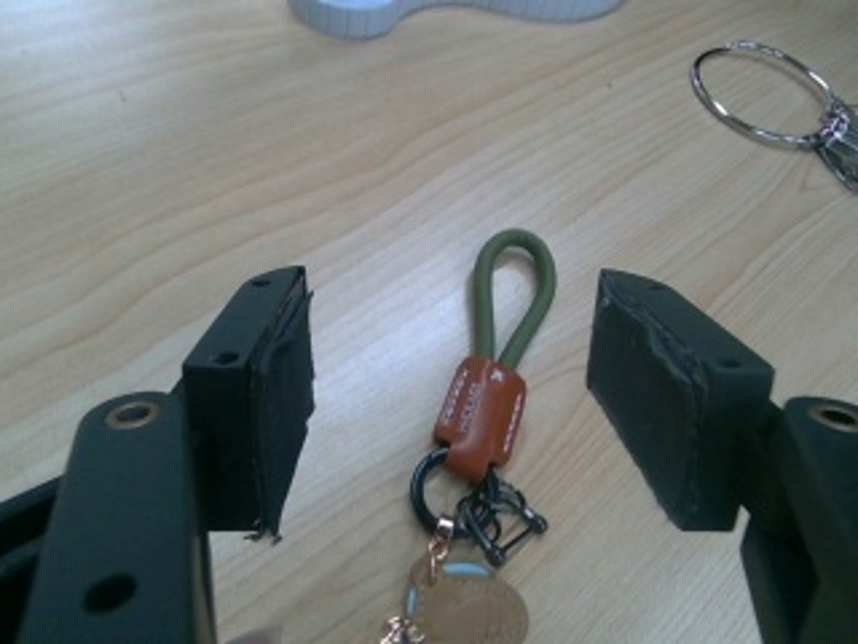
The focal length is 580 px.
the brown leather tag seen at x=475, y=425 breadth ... 25 mm
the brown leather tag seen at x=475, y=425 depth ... 186 mm
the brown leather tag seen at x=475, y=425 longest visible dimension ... 39 mm
